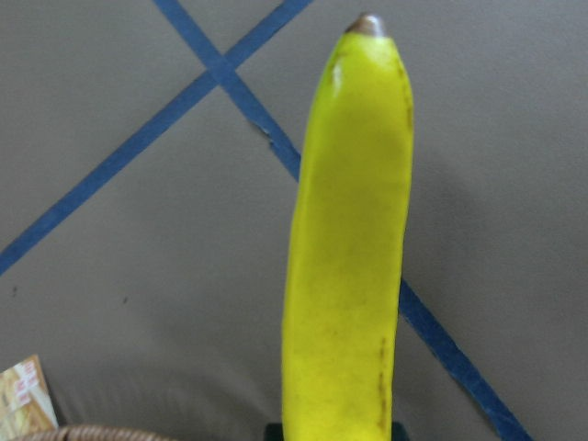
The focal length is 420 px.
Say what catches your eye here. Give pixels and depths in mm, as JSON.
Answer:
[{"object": "held banana", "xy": [349, 257], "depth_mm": 125}]

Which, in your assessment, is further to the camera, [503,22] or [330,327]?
[503,22]

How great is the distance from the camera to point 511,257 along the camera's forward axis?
0.604 ft

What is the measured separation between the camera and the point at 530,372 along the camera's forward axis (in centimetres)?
17.9

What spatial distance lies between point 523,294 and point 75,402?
22.2cm

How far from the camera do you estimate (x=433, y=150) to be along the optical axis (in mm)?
193

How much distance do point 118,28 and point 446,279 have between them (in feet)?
0.699

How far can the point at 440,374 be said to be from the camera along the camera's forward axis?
186 mm

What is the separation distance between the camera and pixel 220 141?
214 mm

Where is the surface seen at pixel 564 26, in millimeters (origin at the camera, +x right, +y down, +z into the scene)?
(119, -85, 186)

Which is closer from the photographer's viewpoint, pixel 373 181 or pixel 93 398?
pixel 373 181

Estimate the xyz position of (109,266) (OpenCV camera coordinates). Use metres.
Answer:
(-0.096, 0.025, 0.221)

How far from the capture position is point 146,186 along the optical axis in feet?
0.722

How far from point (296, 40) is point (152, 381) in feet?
0.602

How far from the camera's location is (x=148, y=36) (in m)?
0.226

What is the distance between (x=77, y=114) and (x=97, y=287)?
9.4 centimetres

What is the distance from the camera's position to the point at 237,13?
217 mm

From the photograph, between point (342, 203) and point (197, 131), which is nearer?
point (342, 203)
